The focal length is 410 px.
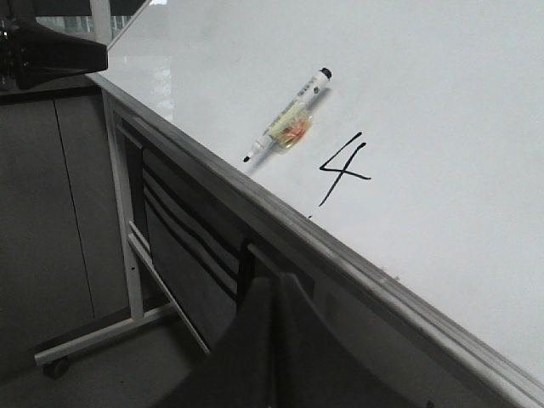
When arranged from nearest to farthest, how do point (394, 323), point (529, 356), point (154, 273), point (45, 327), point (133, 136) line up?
point (529, 356) → point (394, 323) → point (133, 136) → point (154, 273) → point (45, 327)

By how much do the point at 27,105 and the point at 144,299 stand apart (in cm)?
68.5

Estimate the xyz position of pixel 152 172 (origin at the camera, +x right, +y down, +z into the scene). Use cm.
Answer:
(-23.7, -4.5, 80.4)

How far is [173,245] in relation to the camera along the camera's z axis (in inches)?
31.70

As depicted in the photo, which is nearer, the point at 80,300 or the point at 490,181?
the point at 490,181

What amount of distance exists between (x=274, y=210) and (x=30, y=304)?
40.81 inches

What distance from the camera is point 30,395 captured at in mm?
1175

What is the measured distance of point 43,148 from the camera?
1018 mm

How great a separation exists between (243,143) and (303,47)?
144mm

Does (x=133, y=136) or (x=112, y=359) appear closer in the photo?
(x=133, y=136)

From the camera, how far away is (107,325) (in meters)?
1.310

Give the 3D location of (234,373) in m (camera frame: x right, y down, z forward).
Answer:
(-0.007, 0.030, 0.069)

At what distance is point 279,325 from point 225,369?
0.023 metres

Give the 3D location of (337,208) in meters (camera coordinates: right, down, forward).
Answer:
(0.055, 0.012, 0.373)

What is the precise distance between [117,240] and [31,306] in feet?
0.912

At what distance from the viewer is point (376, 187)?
0.362m

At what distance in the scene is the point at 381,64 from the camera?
430mm

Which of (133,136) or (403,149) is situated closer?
(403,149)

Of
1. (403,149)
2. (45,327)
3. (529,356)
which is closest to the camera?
(529,356)

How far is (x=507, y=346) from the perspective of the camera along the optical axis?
258 mm

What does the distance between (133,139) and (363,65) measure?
1.940ft

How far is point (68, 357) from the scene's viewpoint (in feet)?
4.167

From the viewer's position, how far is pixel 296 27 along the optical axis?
546mm
